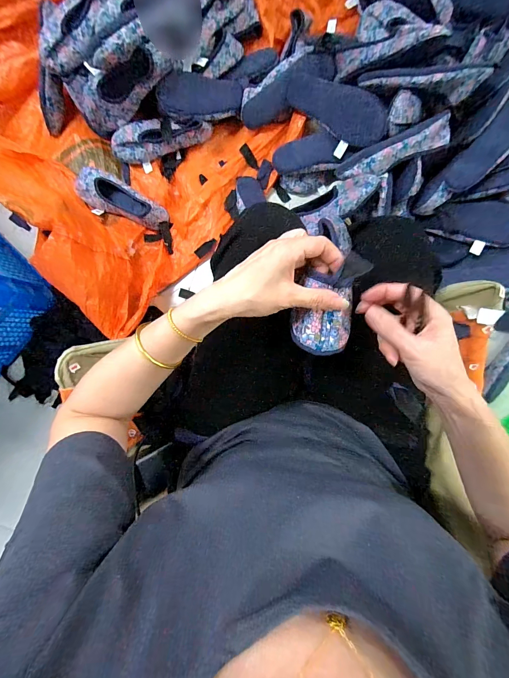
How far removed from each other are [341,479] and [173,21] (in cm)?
96.0

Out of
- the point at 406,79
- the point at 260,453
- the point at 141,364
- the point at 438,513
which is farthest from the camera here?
the point at 406,79

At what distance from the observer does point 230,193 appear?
81.4cm

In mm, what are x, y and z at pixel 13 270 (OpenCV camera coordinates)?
(-612, -173, 758)

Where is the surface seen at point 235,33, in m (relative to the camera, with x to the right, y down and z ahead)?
(-0.048, -0.774, 0.757)

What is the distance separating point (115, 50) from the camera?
62.1 centimetres

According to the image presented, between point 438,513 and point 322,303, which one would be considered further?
point 438,513

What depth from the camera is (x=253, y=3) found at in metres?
0.771

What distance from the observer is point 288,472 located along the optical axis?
32.3cm

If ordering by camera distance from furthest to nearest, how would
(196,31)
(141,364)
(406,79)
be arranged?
(196,31), (406,79), (141,364)

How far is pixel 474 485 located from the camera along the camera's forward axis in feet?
1.088

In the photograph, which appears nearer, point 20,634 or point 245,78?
point 20,634

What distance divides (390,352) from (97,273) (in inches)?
25.83

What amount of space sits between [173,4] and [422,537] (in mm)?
1032

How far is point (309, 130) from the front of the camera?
2.470ft

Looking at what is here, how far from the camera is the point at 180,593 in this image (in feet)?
0.625

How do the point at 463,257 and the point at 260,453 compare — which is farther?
the point at 463,257

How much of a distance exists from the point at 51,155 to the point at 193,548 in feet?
3.396

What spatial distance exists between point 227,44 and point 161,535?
102.3cm

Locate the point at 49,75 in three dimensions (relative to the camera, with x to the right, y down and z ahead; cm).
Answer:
(-49.9, -64.3, 72.8)

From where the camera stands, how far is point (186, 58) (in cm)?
71.1

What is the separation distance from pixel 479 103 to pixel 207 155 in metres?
0.648

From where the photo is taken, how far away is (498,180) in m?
0.660
